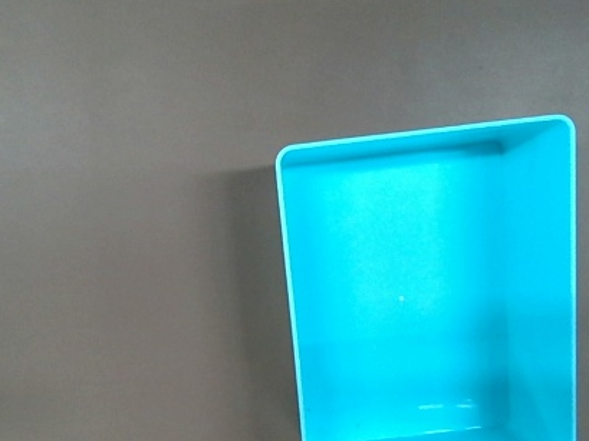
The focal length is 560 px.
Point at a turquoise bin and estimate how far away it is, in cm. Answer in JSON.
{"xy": [428, 237], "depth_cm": 55.2}
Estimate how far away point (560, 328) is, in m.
0.482
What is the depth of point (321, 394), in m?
0.582
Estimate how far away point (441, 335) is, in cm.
56.8
